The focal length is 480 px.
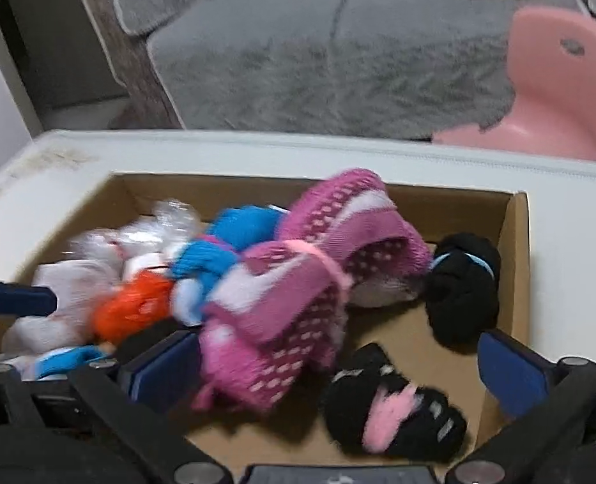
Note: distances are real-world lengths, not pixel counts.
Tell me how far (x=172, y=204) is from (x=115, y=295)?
82 mm

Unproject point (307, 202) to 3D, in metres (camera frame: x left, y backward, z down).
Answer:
(-0.005, -0.265, -0.022)

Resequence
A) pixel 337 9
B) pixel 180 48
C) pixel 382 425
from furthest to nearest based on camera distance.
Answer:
pixel 180 48, pixel 337 9, pixel 382 425

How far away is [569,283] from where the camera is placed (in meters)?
0.255

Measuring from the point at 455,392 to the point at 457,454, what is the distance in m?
0.036

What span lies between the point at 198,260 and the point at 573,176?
0.929 feet

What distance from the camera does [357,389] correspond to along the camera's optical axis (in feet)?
0.654

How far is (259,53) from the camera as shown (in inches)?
42.96

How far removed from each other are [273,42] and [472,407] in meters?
1.030

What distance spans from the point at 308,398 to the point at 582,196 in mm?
243

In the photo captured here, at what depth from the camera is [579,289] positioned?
24.9 centimetres

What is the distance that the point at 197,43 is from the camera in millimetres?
1167

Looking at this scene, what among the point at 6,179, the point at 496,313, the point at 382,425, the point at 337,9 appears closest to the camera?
the point at 382,425

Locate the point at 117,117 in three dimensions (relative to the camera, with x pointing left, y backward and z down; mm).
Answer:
(818, -1977, -548)

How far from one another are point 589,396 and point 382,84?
1.022m

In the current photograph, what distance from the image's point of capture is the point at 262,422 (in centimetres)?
23.7

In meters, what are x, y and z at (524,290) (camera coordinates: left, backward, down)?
(-0.105, -0.203, 0.023)

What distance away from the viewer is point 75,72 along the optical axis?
2186 millimetres

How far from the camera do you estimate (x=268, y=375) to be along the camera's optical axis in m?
0.207

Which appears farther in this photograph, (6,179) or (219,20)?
(219,20)

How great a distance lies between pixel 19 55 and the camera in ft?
7.271

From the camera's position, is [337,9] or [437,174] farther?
[337,9]
